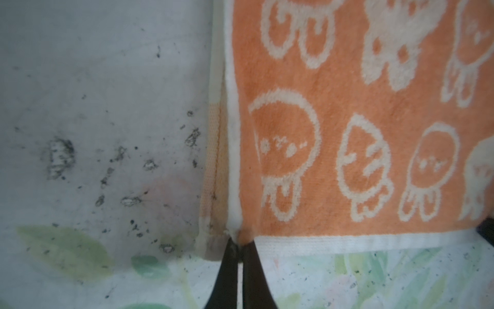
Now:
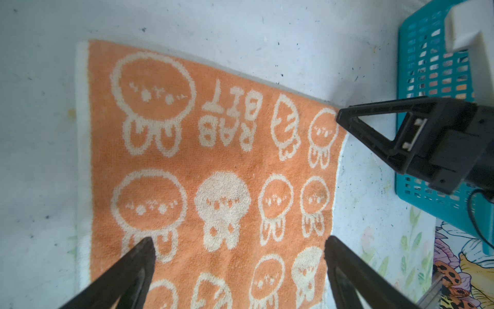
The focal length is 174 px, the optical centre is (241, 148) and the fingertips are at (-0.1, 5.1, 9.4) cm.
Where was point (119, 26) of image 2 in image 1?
out of view
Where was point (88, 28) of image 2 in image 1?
out of view
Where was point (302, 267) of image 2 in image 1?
[477, 163]
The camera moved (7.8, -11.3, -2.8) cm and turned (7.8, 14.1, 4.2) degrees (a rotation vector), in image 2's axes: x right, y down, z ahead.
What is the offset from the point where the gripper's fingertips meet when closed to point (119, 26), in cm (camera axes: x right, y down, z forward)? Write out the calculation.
Same point in image 1: out of view, so can't triangulate
Depth by eye ≈ 11.6 cm
Right of the camera ≈ -8.1 cm
Down from the camera ≈ -7.7 cm
Offset = (right, down, depth) - fingertips = (-8.1, -7.7, 11.6) - (-0.1, 5.1, 9.4) = (-8.0, -12.8, 2.2) cm
Between the fingers? no
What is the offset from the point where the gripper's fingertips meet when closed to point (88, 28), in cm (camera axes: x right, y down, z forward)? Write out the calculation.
Same point in image 1: out of view, so can't triangulate
Depth by eye ≈ 10.9 cm
Right of the camera ≈ -9.6 cm
Down from the camera ≈ -7.1 cm
Offset = (right, down, depth) - fingertips = (-9.6, -7.1, 10.9) - (-0.1, 5.1, 9.4) = (-9.5, -12.2, 1.5) cm
Between the fingers? no
